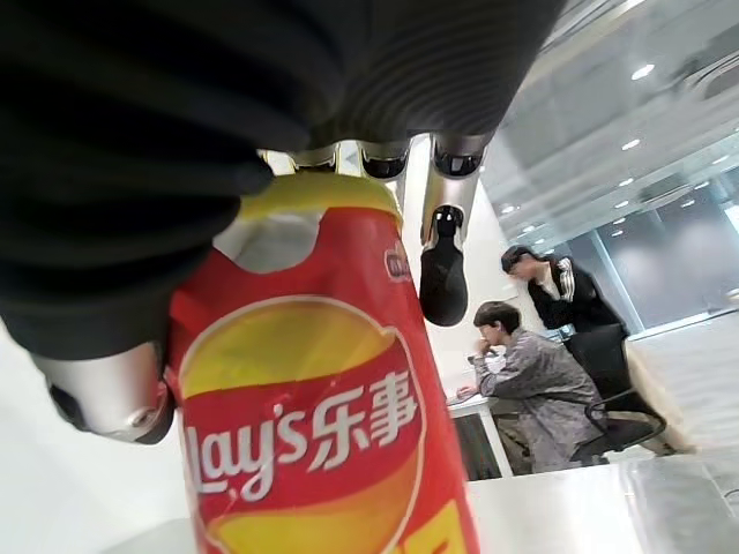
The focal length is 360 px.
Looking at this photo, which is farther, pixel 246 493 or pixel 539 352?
pixel 539 352

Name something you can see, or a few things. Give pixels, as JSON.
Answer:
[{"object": "can", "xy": [312, 427]}]

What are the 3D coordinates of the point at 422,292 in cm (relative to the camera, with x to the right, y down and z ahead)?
(2.5, 0.0, 12.6)

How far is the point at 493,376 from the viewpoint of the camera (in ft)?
6.185

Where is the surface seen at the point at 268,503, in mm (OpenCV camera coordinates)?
(-16, 42, 73)

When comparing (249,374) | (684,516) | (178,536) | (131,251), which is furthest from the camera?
(178,536)

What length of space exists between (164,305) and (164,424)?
0.038 meters

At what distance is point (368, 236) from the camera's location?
0.295 ft

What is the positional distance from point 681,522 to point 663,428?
1.862 m

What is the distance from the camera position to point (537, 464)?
1.655 m

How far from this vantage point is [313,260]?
0.083 metres

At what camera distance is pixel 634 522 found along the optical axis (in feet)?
0.984

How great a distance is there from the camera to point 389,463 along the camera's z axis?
79mm

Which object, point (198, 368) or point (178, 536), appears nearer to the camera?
point (198, 368)

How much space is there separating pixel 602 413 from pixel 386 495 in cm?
204.3

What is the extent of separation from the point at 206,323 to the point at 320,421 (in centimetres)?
3.3

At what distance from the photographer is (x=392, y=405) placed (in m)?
0.081

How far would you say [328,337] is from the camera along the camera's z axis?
0.080m
